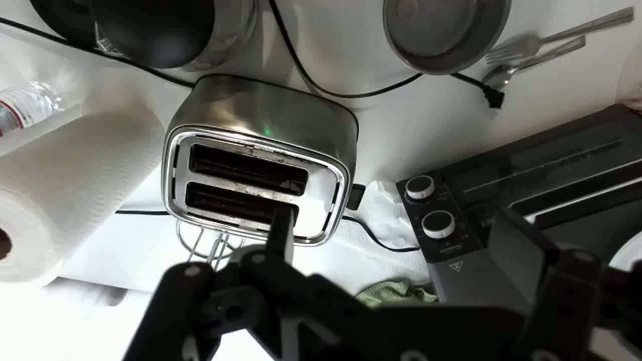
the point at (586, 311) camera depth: 0.085 metres.
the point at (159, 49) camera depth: 0.407 metres.
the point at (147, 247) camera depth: 0.731 metres.
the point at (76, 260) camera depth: 0.753 metres.
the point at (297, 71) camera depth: 0.561 metres.
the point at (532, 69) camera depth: 0.553 metres.
